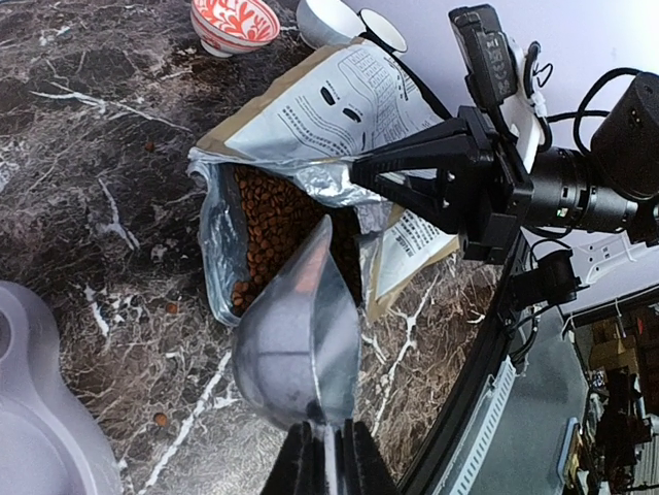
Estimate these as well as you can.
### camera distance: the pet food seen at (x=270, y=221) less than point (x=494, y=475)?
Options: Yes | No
Yes

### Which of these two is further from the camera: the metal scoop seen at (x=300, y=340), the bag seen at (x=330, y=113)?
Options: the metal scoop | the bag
the bag

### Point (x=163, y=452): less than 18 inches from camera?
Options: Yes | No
Yes

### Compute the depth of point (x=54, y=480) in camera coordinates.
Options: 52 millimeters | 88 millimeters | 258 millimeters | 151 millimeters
151 millimeters

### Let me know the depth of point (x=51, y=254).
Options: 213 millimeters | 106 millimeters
213 millimeters

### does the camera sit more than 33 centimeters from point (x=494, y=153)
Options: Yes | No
No

